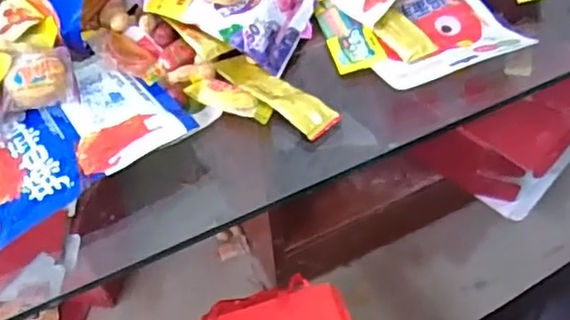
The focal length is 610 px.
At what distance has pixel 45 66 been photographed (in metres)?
0.438

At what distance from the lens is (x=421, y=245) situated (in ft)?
3.026

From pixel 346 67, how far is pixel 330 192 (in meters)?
0.385

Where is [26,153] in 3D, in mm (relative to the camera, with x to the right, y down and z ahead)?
(-181, -4, 427)

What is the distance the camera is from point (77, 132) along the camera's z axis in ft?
1.406

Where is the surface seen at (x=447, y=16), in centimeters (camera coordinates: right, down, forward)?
(13.6, -12.0, 51.2)

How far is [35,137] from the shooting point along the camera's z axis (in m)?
0.435

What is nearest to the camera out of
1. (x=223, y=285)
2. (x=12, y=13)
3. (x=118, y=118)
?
(x=118, y=118)

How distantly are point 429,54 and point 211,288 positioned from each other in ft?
1.795

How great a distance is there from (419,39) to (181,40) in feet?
0.629

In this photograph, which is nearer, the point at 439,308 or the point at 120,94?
the point at 120,94

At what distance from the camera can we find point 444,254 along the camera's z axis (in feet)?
3.039

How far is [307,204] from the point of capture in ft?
2.790

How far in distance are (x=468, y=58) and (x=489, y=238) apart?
0.541m

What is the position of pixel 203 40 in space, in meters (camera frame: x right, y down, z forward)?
(-0.065, -0.096, 0.489)

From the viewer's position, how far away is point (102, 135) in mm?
427

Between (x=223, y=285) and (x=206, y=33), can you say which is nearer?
(x=206, y=33)

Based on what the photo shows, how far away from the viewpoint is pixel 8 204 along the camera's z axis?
40.9cm

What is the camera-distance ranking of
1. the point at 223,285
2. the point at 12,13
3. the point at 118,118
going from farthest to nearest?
the point at 223,285, the point at 12,13, the point at 118,118

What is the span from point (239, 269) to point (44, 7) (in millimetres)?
535

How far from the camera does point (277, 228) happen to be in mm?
772

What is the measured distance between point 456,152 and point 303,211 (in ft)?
0.730

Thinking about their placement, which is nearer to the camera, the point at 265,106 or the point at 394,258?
the point at 265,106
